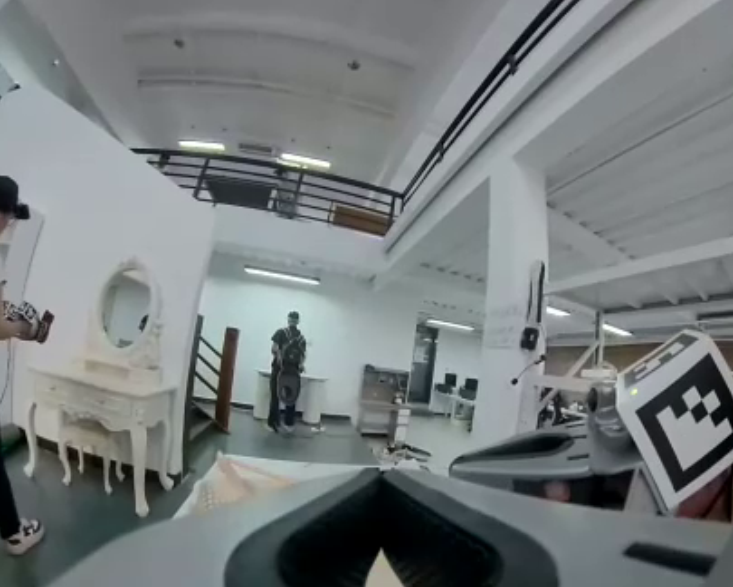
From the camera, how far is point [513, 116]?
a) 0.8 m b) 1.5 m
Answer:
b
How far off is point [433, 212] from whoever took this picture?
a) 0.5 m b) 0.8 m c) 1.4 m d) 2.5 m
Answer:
d
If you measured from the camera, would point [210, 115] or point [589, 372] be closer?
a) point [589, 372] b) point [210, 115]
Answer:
a
